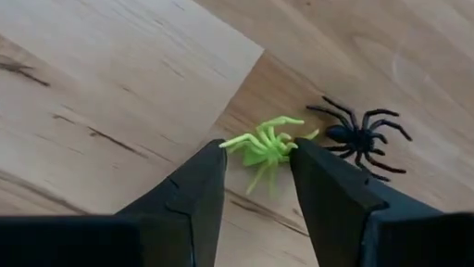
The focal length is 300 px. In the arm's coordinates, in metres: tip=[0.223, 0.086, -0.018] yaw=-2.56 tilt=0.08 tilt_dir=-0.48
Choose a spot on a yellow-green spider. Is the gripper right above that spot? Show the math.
Yellow-green spider: pixel (268, 146)
Where the gripper would land: (262, 151)
Error right in the image ≈ 0.001 m
Error up in the image ≈ 0.004 m
Image right, in the arm's axes = (cos(yaw), sin(yaw)) = (cos(-2.56), sin(-2.56)) = (-0.836, -0.549)
Image up, in the arm's axes = (-sin(yaw), cos(yaw)) = (0.549, -0.836)
Move = error right · image right + error up · image up = 0.001 · (-0.836, -0.549) + 0.004 · (0.549, -0.836) = (0.001, -0.004) m
Goal = tip + move = (0.223, 0.086) + (0.001, -0.004) = (0.224, 0.082) m
Distance to move = √(0.001² + (-0.004)²) = 0.004 m
Lined up (within 0.02 m)? 0.004 < 0.02, so yes
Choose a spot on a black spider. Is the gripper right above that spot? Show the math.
Black spider: pixel (358, 134)
Where the gripper would land: (262, 151)
Error right in the image ≈ 0.033 m
Error up in the image ≈ 0.008 m
Image right, in the arm's axes = (cos(yaw), sin(yaw)) = (cos(-2.56), sin(-2.56)) = (-0.836, -0.549)
Image up, in the arm's axes = (-sin(yaw), cos(yaw)) = (0.549, -0.836)
Move = error right · image right + error up · image up = 0.033 · (-0.836, -0.549) + 0.008 · (0.549, -0.836) = (-0.023, -0.025) m
Goal = tip + move = (0.223, 0.086) + (-0.023, -0.025) = (0.200, 0.061) m
Distance to move = √((-0.023)² + (-0.025)²) = 0.034 m
Lined up (within 0.02 m)? 0.034 ≥ 0.02, so no
